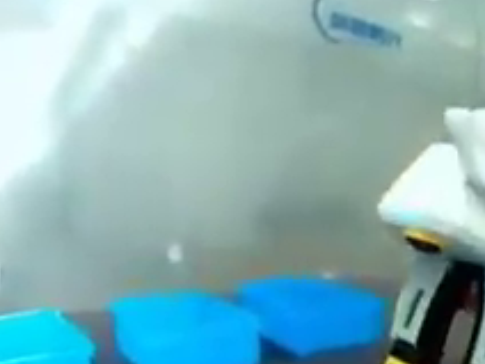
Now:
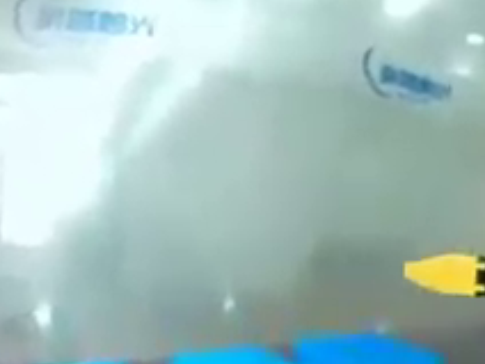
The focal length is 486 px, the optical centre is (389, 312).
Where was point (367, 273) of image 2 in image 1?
[316, 221]
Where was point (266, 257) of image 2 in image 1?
[212, 205]
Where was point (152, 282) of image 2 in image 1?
[97, 233]
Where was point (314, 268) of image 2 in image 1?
[261, 216]
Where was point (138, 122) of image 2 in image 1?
[85, 72]
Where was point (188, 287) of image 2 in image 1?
[134, 237]
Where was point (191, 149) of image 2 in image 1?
[137, 98]
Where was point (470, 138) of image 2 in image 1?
[422, 88]
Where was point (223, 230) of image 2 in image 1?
[168, 178]
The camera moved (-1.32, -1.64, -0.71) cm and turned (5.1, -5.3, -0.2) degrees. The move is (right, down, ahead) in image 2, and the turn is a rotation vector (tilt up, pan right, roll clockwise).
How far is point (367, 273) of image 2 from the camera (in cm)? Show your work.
Same point in image 1: (316, 221)
Lens distortion: small
Without the rotation = (316, 221) rotated by (-5.1, 5.3, 0.2) degrees = (362, 266)
Parallax in y = 266 − 273 = -7 px, too small to triangulate
Estimated depth ≈ 94.4 cm
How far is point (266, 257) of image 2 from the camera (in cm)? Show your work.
Same point in image 1: (212, 205)
Lens distortion: too large to triangulate
Estimated depth ≈ 80.2 cm
